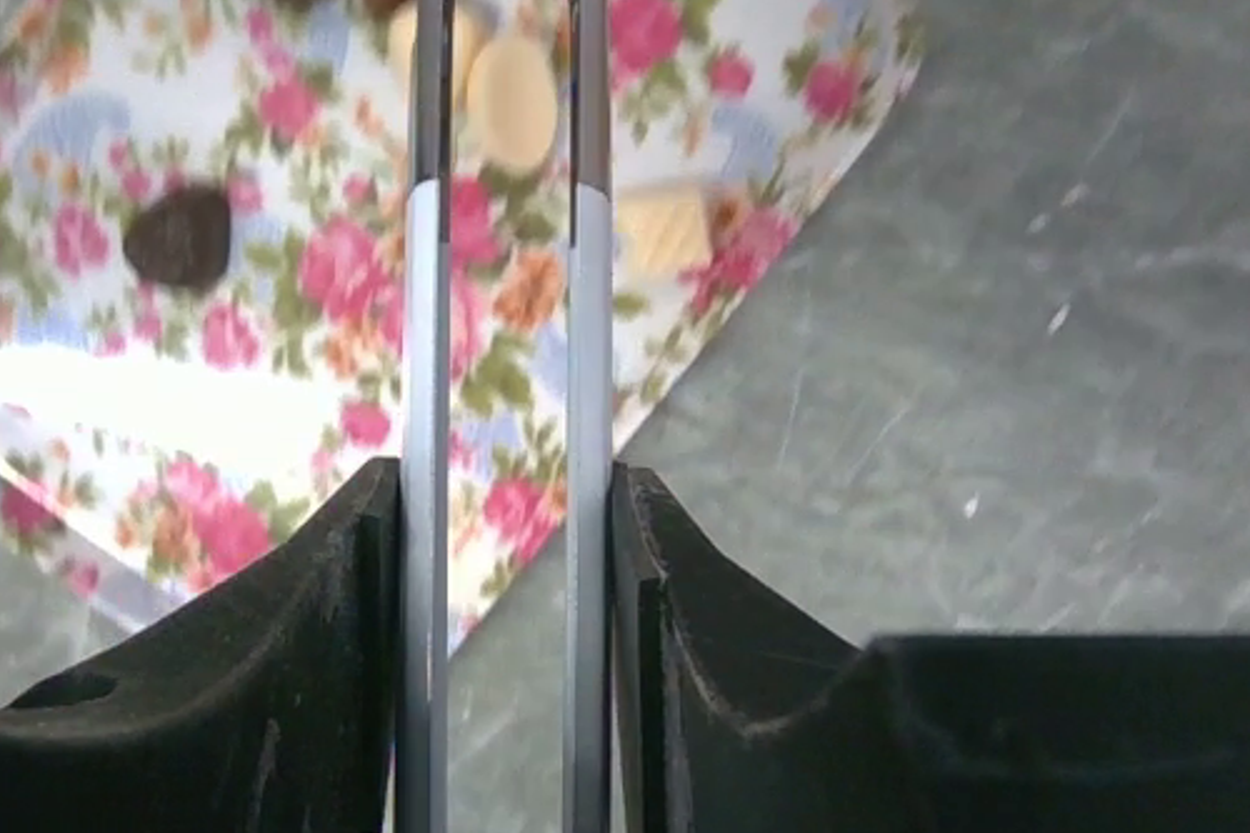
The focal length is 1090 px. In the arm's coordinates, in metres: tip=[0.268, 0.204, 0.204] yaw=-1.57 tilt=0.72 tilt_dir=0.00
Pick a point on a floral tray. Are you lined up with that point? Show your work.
Floral tray: at (136, 421)
Going straight down, the gripper lands at: (540, 313)
Gap right in the image: about -0.126 m
Gap up in the image: about -0.034 m
Image right, in the arm's axes = (cos(yaw), sin(yaw)) = (cos(-1.57), sin(-1.57)) = (0.001, -1.000)
Image up, in the arm's axes = (-sin(yaw), cos(yaw)) = (1.000, 0.001)
Move = gap right * image right + gap up * image up = -0.126 * (0.001, -1.000) + (-0.034) * (1.000, 0.001) = (-0.034, 0.126) m
Goal = tip + move = (0.268, 0.204) + (-0.034, 0.126) = (0.234, 0.330) m
Distance to move = sqrt((-0.034)^2 + 0.126^2) = 0.131 m
Lined up (within 0.02 m)? 0.131 >= 0.02, so no
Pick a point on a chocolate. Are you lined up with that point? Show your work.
Chocolate: at (181, 228)
Going straight down, the gripper lands at: (540, 313)
Gap right in the image: about -0.103 m
Gap up in the image: about 0.027 m
Image right, in the arm's axes = (cos(yaw), sin(yaw)) = (cos(-1.57), sin(-1.57)) = (0.001, -1.000)
Image up, in the arm's axes = (-sin(yaw), cos(yaw)) = (1.000, 0.001)
Move = gap right * image right + gap up * image up = -0.103 * (0.001, -1.000) + 0.027 * (1.000, 0.001) = (0.027, 0.103) m
Goal = tip + move = (0.268, 0.204) + (0.027, 0.103) = (0.295, 0.307) m
Distance to move = sqrt(0.027^2 + 0.103^2) = 0.106 m
Lined up (within 0.02 m)? 0.106 >= 0.02, so no
